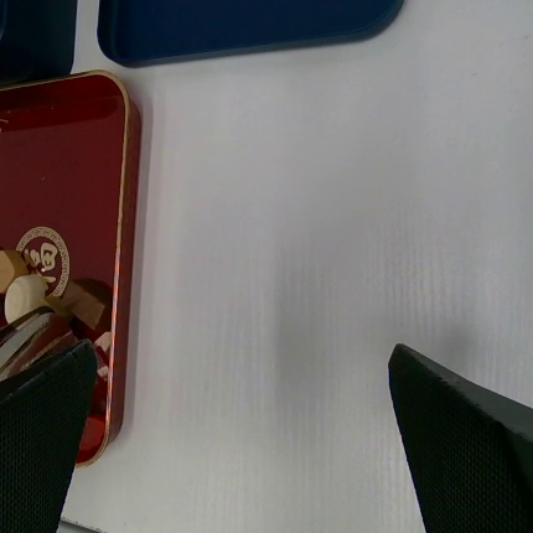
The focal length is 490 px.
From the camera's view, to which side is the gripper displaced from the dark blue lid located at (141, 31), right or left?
right
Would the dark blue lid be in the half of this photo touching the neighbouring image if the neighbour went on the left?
yes
